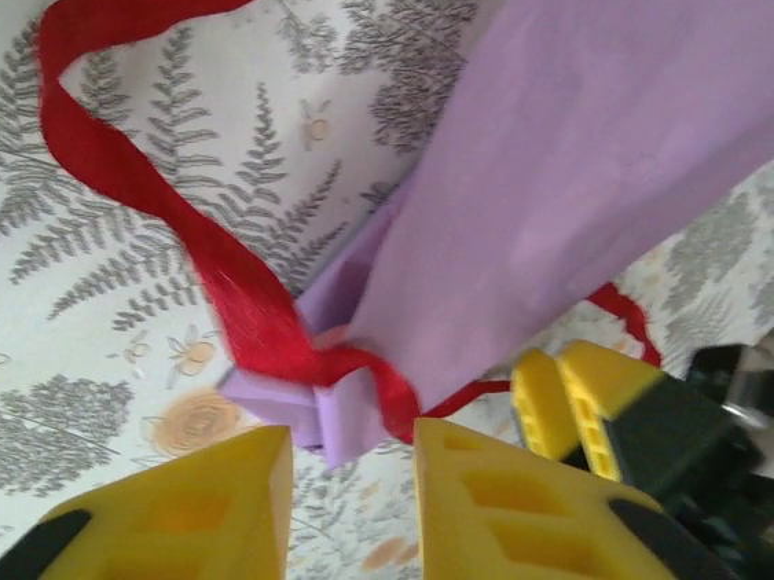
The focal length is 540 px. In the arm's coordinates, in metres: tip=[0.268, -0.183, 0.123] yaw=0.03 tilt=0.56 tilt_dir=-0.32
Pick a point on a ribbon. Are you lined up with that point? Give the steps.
Ribbon: at (129, 168)
Going straight down, the gripper lands at: (174, 191)
Gap right in the image ≈ -0.011 m
Gap up in the image ≈ 0.011 m
Image right, in the arm's axes = (cos(yaw), sin(yaw)) = (cos(0.03), sin(0.03)) = (1.000, 0.030)
Image up, in the arm's axes = (-sin(yaw), cos(yaw)) = (-0.030, 1.000)
Move = gap right × image right + gap up × image up = -0.011 × (1.000, 0.030) + 0.011 × (-0.030, 1.000) = (-0.011, 0.011) m
Target = tip + move = (0.268, -0.183) + (-0.011, 0.011) = (0.257, -0.172) m
Distance to move = √((-0.011)² + 0.011²) = 0.016 m
Lined up (within 0.02 m)? 0.016 < 0.02, so yes
